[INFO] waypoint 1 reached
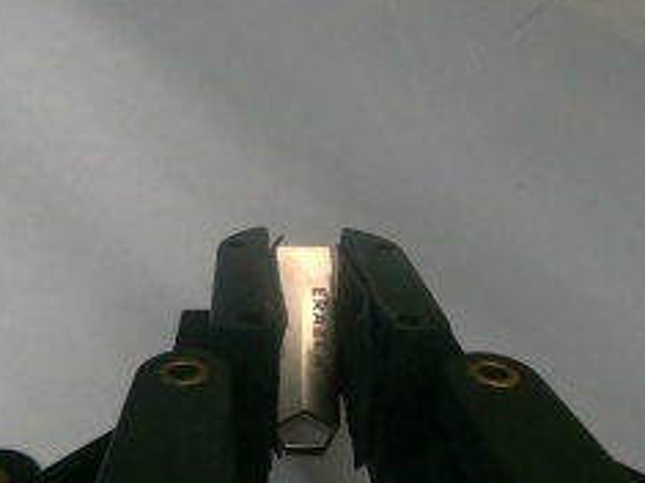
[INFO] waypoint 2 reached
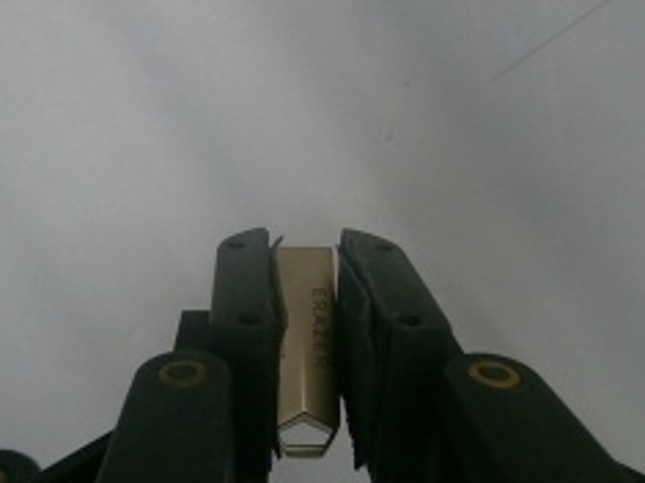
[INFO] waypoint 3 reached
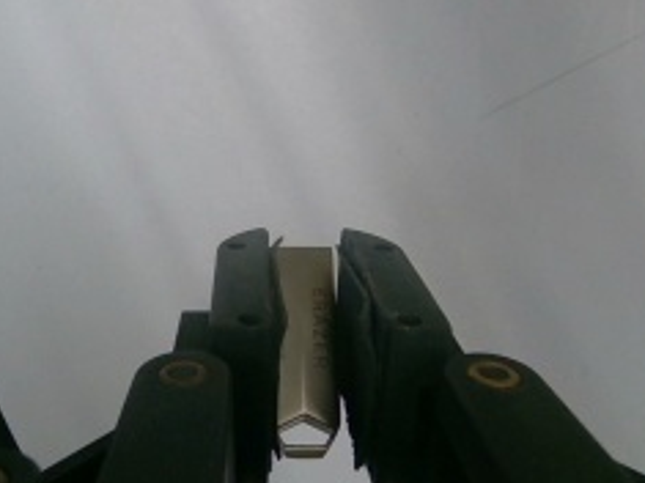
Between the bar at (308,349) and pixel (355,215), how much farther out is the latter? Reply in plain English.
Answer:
Around 127 millimetres, I think.
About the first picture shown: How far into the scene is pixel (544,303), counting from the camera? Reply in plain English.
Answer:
It's about 129 millimetres away.
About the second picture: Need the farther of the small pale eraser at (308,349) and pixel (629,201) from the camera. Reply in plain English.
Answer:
Pixel (629,201) is farther.
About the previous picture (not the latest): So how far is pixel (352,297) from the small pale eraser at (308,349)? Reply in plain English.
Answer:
Around 10 millimetres.
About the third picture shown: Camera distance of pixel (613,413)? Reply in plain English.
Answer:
I'd say 212 millimetres.
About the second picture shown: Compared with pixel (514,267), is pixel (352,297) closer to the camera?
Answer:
yes
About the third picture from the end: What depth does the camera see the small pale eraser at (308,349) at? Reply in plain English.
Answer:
Its depth is about 89 millimetres.
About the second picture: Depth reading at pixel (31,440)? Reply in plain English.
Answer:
135 millimetres from the camera.
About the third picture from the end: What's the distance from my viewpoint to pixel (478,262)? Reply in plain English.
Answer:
Its depth is about 133 millimetres.
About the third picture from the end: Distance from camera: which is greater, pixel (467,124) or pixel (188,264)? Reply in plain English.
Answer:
Pixel (467,124) is the farther one.
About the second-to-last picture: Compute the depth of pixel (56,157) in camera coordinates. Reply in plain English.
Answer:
Around 144 millimetres.
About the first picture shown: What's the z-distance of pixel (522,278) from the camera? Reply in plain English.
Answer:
Pixel (522,278) sits about 132 millimetres away.
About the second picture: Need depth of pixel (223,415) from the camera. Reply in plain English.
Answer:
The depth is 62 millimetres.
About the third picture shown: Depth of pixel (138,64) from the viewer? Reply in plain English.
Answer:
Maybe 217 millimetres.
